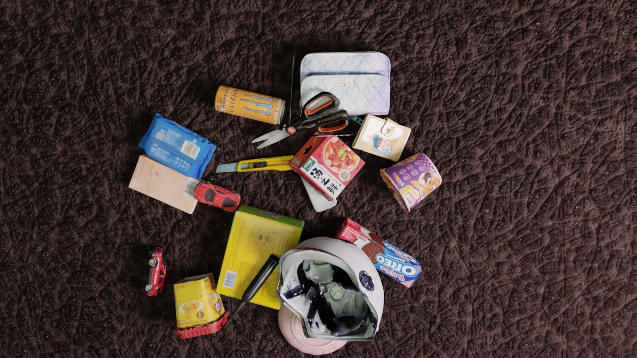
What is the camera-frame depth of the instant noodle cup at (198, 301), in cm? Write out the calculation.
Edges: (202, 274), (202, 335)
True size across the line of sight ~ 14.5 cm
Apparent size = 335 - 274 = 61 px
Focal length ~ 460 px
Depth = focal length * true size / apparent size = 460 * 14.5 / 61 = 109.3 cm
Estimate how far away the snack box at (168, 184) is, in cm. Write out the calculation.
Edges: (133, 172), (197, 200)
True size across the line of sight ~ 16.1 cm
Apparent size = sqrt((197 - 133)**2 + (200 - 172)**2) = 70 px
Depth = focal length * true size / apparent size = 460 * 16.1 / 70 = 105.8 cm
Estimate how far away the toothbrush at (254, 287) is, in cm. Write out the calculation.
Edges: (276, 256), (224, 330)
True size across the line of sight ~ 20.4 cm
Apparent size = sqrt((276 - 224)**2 + (330 - 256)**2) = 90 px
Depth = focal length * true size / apparent size = 460 * 20.4 / 90 = 104.3 cm
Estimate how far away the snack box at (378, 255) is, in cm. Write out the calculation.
Edges: (339, 228), (418, 277)
True size across the line of sight ~ 21.4 cm
Apparent size = sqrt((418 - 339)**2 + (277 - 228)**2) = 93 px
Depth = focal length * true size / apparent size = 460 * 21.4 / 93 = 105.8 cm
